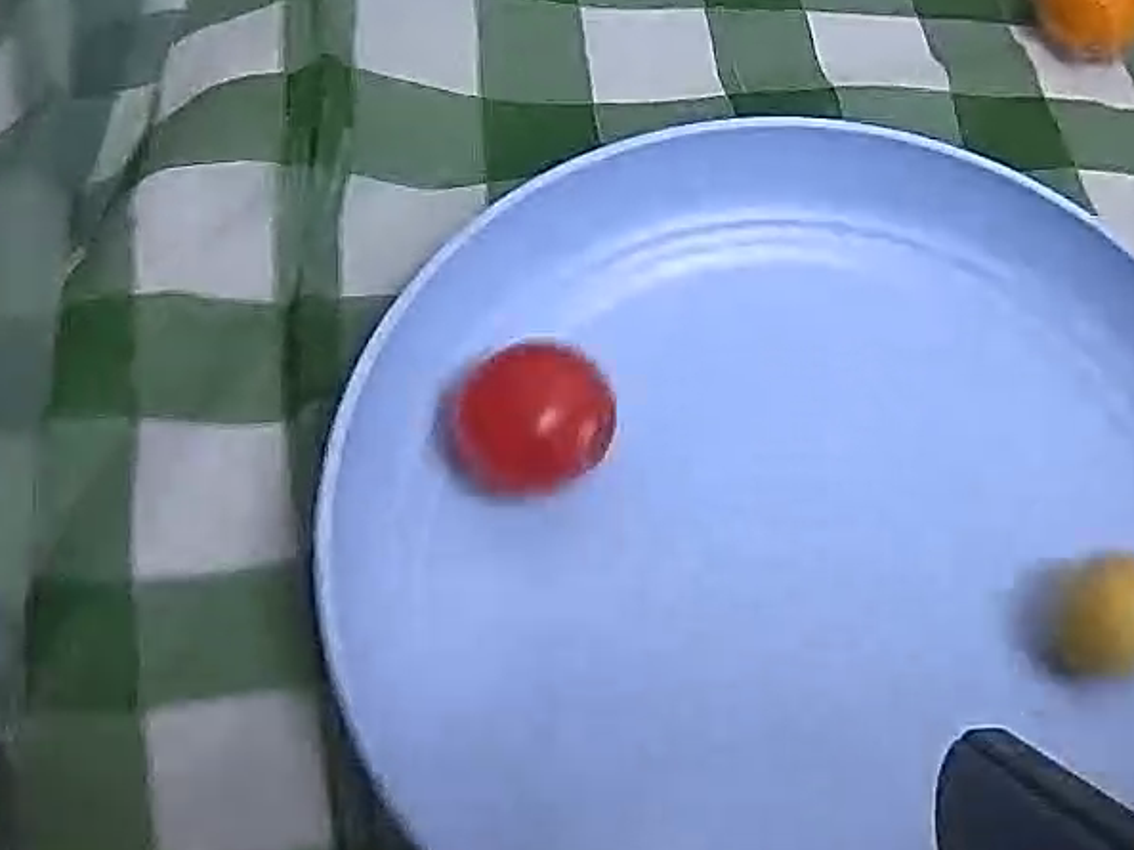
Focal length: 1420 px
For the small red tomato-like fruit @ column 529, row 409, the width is 1.3 in.
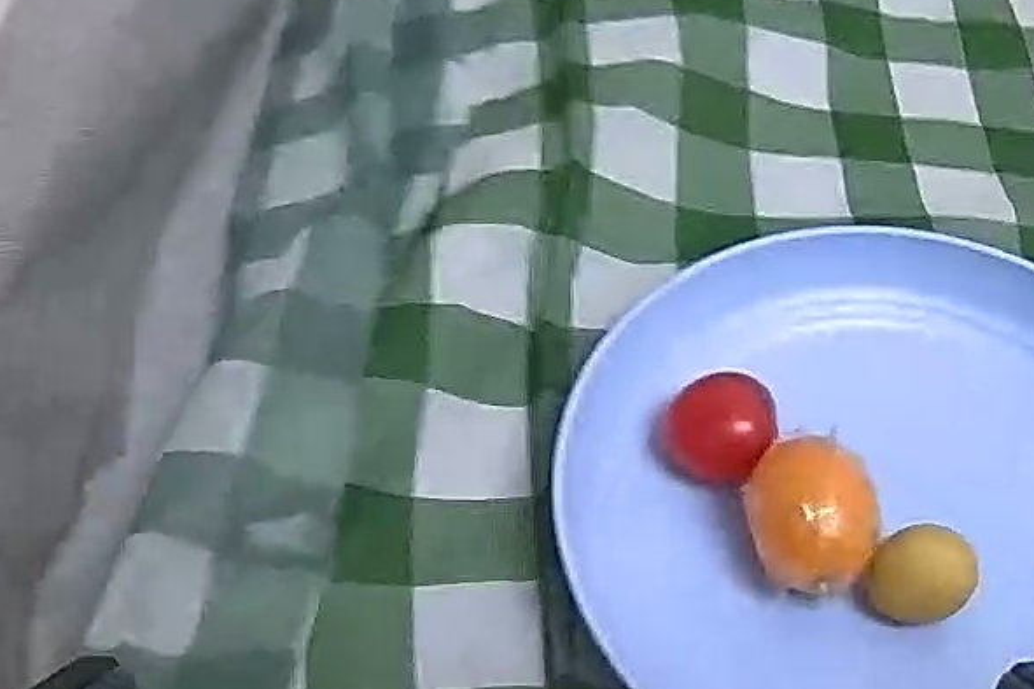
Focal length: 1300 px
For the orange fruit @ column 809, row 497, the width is 1.3 in.
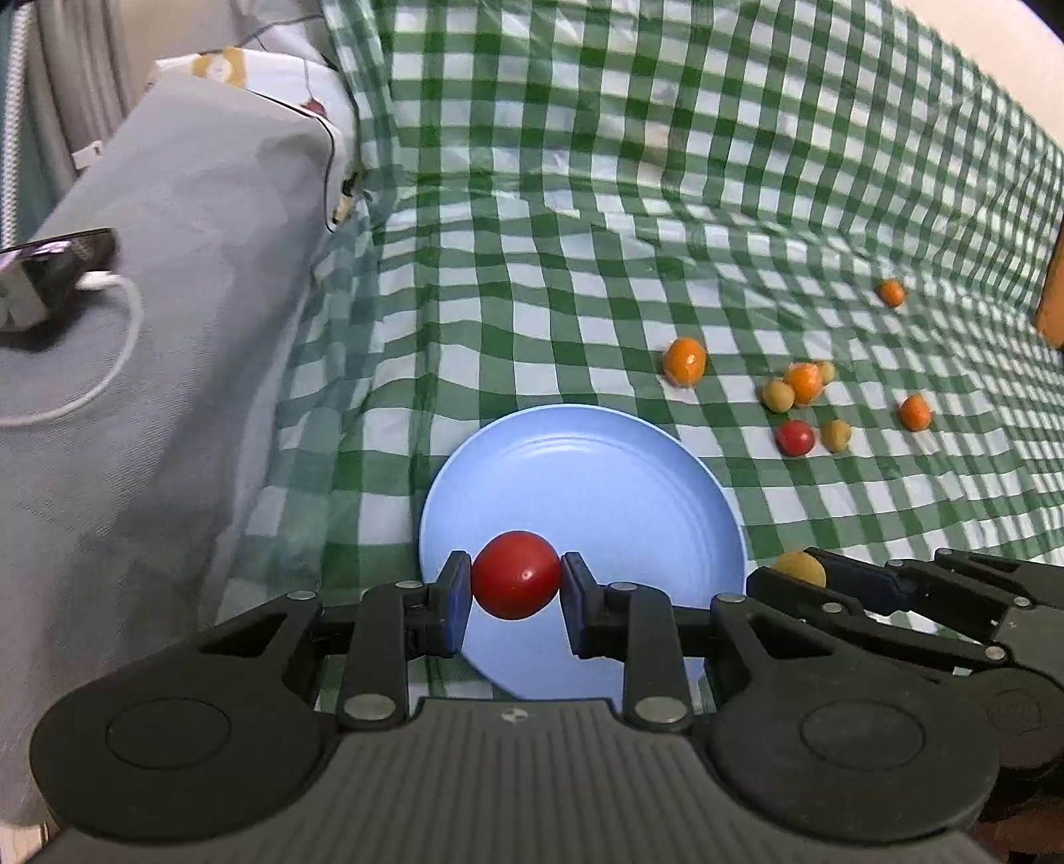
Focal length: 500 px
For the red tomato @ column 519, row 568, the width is 1.0 in.
